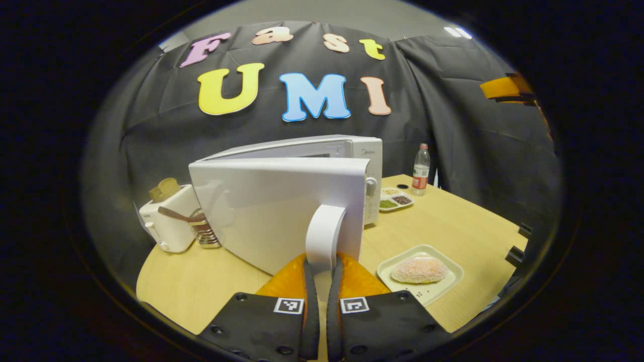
[request] Looking at the picture, what's the actual width of the white door handle? Measure in mm.
[reply] 23
[request] Tell me which of the microwave door and the white door handle sits nearer to the lens.
[reply] white door handle
[request] Let me know the depth of the table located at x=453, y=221. Measure in mm.
[reply] 386
